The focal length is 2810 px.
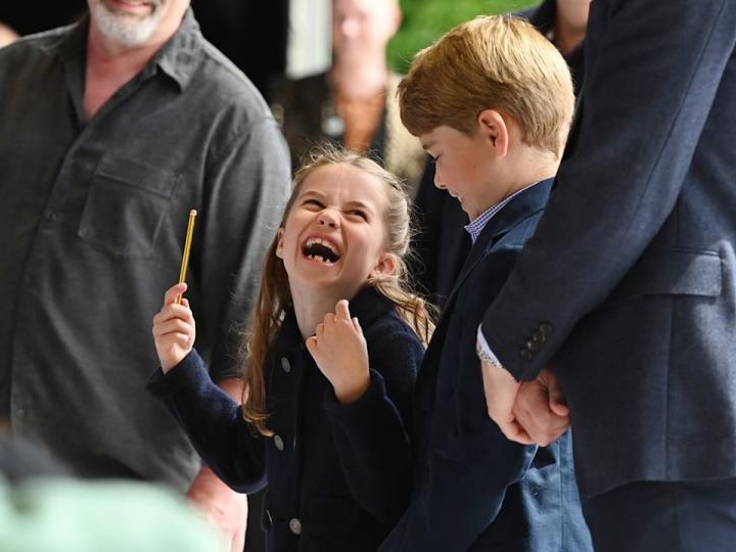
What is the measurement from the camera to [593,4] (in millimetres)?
4513

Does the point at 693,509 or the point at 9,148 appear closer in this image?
the point at 693,509

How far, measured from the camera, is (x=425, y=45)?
572 cm

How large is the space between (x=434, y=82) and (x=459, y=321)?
16.5 inches

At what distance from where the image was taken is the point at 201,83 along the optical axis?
19.2 feet

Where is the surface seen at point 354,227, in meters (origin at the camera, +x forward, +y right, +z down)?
(5.23, -0.03, -0.09)

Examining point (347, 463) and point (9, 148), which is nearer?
point (347, 463)

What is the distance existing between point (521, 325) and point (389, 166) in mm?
1433

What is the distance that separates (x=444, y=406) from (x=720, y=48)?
2.96ft

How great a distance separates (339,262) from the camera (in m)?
5.22

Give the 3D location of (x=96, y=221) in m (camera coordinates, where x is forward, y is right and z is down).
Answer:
(5.80, -0.56, -0.11)

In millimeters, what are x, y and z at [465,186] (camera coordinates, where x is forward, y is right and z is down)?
(4885, 170, -155)

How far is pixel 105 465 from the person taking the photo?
19.1ft

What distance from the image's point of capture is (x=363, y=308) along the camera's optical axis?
5203 millimetres

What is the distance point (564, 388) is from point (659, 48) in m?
0.60

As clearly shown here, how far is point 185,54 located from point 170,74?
0.05m

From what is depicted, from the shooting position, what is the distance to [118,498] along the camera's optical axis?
5758 mm

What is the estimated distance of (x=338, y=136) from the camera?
19.1ft

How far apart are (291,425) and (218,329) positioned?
1.98ft

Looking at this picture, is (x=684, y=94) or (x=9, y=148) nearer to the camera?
(x=684, y=94)

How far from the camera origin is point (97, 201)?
581 cm
